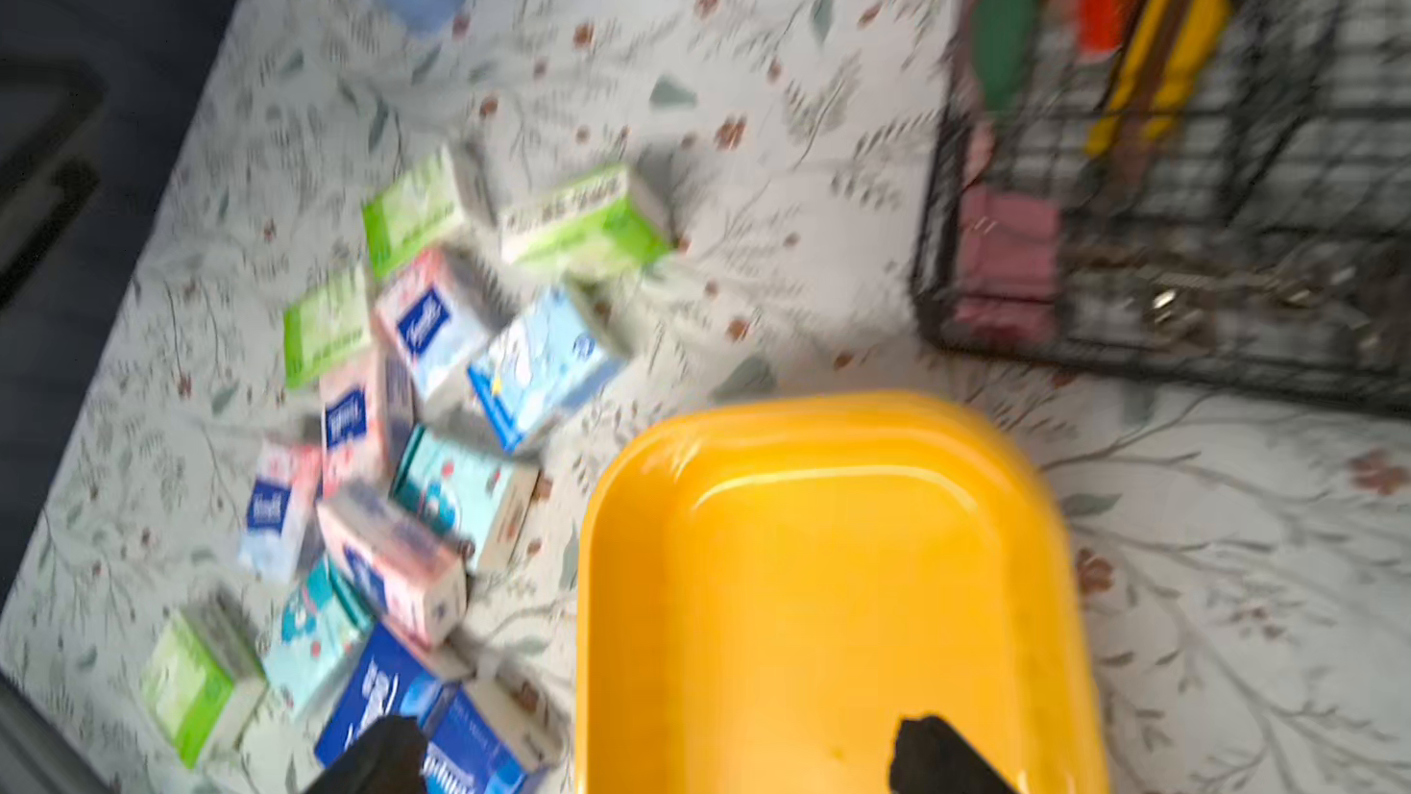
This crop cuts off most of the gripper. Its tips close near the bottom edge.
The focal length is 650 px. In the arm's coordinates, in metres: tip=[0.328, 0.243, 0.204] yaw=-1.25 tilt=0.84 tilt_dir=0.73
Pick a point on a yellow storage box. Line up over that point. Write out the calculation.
Yellow storage box: pixel (828, 594)
Going straight down, the gripper lands at: (860, 647)
Offset right in the image ≈ -0.011 m
Offset up in the image ≈ 0.020 m
Image right, in the arm's axes = (cos(yaw), sin(yaw)) = (cos(-1.25), sin(-1.25)) = (0.315, -0.949)
Image up, in the arm's axes = (-sin(yaw), cos(yaw)) = (0.949, 0.315)
Move = offset right · image right + offset up · image up = -0.011 · (0.315, -0.949) + 0.020 · (0.949, 0.315) = (0.016, 0.017) m
New position = tip + move = (0.328, 0.243) + (0.016, 0.017) = (0.344, 0.260) m
Length of the move = √(0.016² + 0.017²) = 0.023 m
Already lined up (within 0.02 m)? 0.023 ≥ 0.02, so no
